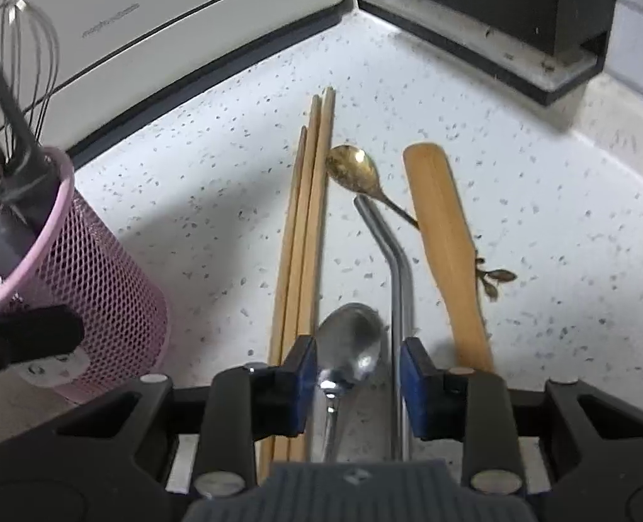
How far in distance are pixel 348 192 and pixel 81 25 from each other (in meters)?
0.215

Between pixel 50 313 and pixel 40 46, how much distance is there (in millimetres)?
209

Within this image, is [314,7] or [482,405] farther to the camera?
[314,7]

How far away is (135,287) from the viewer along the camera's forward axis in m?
0.210

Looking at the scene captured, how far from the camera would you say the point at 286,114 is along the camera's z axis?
31.7 centimetres

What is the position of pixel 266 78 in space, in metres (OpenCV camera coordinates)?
(-0.045, -0.143, 0.351)

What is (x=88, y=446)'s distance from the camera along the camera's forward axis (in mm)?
63

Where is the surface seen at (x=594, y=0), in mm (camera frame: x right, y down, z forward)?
(130, -127, 174)

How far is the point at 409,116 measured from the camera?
11.53 inches

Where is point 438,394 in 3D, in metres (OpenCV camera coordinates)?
(0.023, 0.027, 0.092)

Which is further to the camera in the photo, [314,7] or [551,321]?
[314,7]

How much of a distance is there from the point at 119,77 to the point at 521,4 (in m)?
0.271

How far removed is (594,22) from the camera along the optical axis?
7.35 inches

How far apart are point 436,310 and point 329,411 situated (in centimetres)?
6.7

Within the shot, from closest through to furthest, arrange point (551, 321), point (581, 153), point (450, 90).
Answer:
point (551, 321) → point (581, 153) → point (450, 90)

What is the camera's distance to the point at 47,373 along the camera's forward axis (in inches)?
6.82

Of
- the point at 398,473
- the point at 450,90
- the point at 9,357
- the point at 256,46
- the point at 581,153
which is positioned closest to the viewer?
the point at 398,473

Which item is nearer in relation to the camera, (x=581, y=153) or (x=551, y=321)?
(x=551, y=321)

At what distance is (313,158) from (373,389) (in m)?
0.146

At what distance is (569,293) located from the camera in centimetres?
20.4

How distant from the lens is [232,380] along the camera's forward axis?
0.292 feet

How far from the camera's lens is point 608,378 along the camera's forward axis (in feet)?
0.590

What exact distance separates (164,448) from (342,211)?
19.7cm
